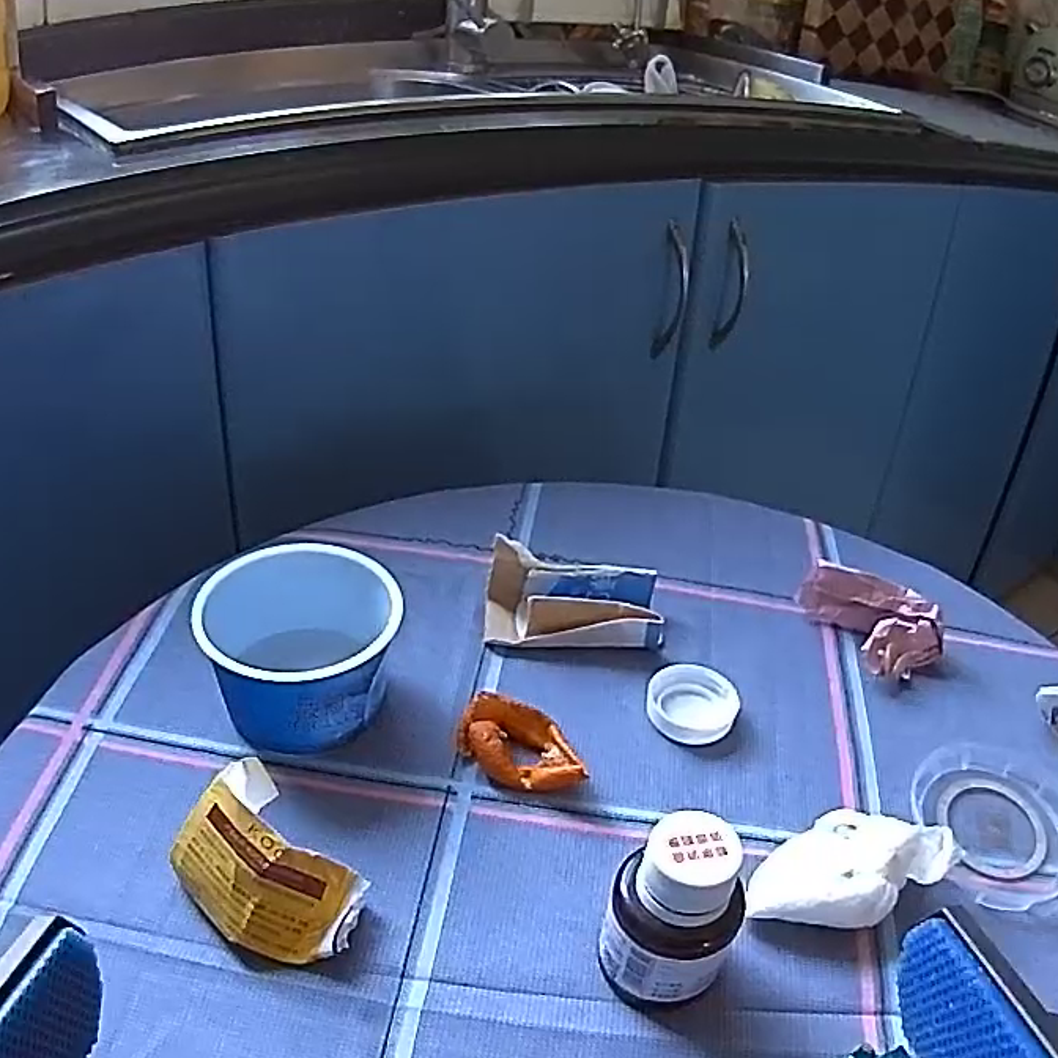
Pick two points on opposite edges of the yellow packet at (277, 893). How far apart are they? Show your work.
Actual size ≈ 7.1 cm
Endpoints: (196, 803), (332, 953)
Size in the image = √((332 − 196)² + (953 − 803)²) = 202 px
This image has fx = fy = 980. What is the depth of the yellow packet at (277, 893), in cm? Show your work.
Distance = focal length × actual size / size in the image = 980 × 7.1 / 202 = 34.4 cm
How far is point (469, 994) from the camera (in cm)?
32.1
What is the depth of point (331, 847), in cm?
36.3
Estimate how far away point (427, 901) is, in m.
0.348
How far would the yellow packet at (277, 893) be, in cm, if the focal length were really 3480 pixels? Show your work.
Distance = focal length × actual size / size in the image = 3480 × 7.1 / 202 = 122.3 cm
